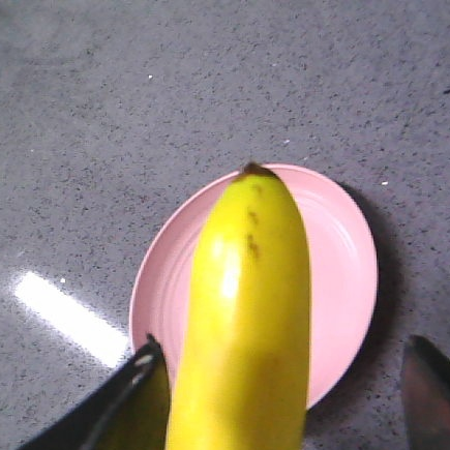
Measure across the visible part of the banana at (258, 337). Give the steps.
Actual span: about 3.4 cm
Endpoints: (188, 326), (308, 346)
Apparent span = sqrt((308 - 188)^2 + (346 - 326)^2) = 122 px
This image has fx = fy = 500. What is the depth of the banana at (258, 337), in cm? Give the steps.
Distance from the camera = focal length * actual span / apparent span = 500 * 3.4 / 122 = 13.9 cm
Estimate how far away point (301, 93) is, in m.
0.444
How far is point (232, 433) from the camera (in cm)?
12.7
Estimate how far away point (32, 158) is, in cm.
58.7
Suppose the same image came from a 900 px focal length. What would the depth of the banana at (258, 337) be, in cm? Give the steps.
Distance from the camera = focal length * actual span / apparent span = 900 * 3.4 / 122 = 25.1 cm
